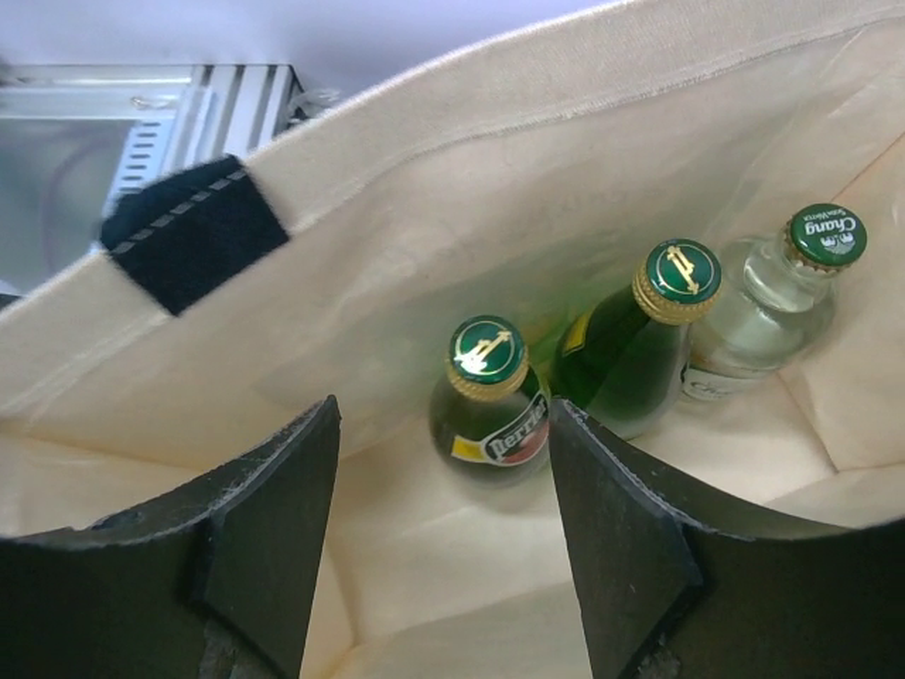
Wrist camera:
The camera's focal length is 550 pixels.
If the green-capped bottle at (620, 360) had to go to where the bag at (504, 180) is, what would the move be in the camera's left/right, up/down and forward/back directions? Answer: 5.6 cm to the left, then 5.8 cm up, then 6.4 cm back.
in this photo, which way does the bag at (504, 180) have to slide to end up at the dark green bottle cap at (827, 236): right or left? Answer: Right.
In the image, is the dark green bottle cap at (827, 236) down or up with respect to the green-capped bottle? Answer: Up.
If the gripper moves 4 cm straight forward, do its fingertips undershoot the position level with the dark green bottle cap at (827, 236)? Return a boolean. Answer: True
